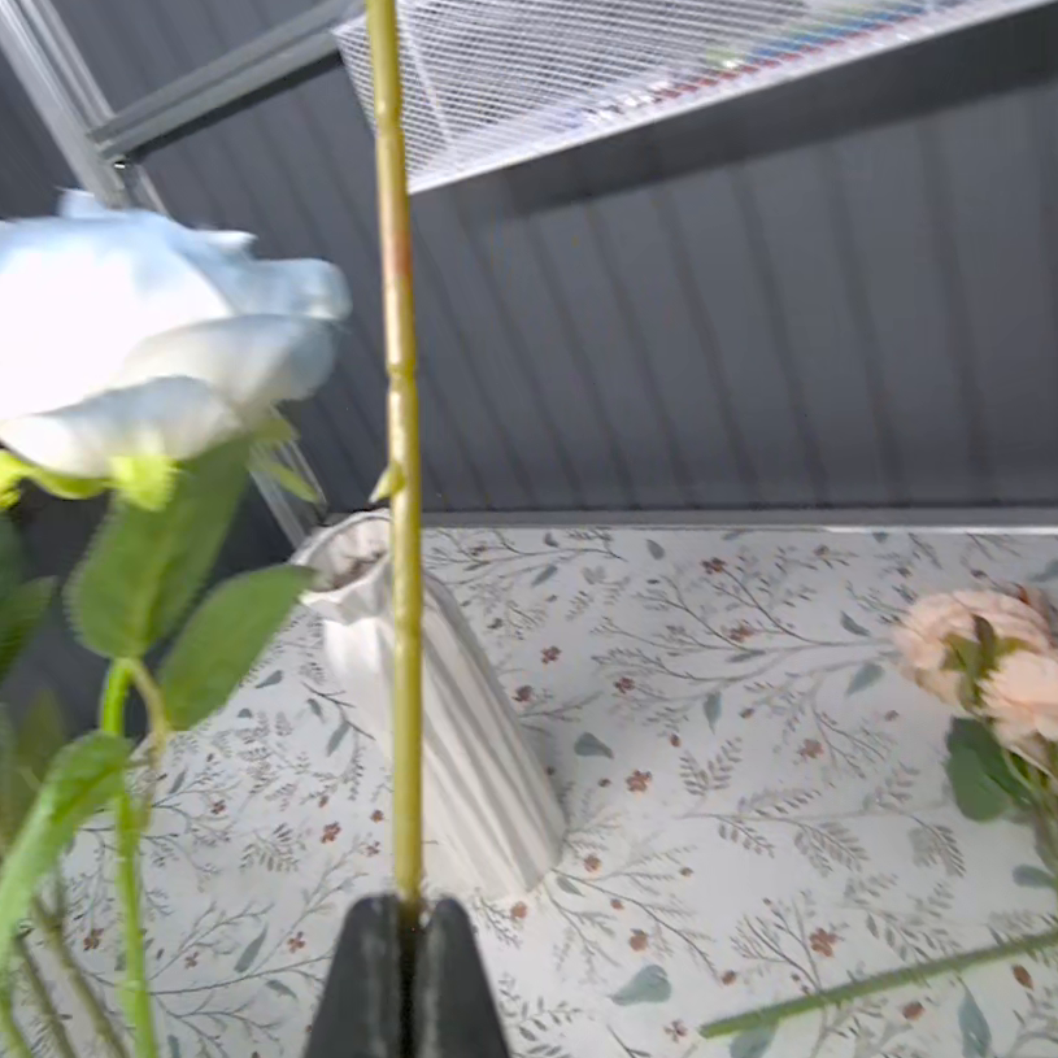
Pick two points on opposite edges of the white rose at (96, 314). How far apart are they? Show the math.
Real size ≈ 4.9 cm
Opposite edges: (57, 474), (123, 210)
Size in the image = √((123 − 57)² + (474 − 210)²) = 272 px
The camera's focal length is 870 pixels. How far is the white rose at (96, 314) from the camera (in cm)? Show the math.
Depth = focal length × real size ÷ size in the image = 870 × 4.9 ÷ 272 = 15.7 cm
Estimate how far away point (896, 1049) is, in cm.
40.0
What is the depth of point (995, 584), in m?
0.570
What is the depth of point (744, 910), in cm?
47.9
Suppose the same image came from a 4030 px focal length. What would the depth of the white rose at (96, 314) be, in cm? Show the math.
Depth = focal length × real size ÷ size in the image = 4030 × 4.9 ÷ 272 = 72.6 cm
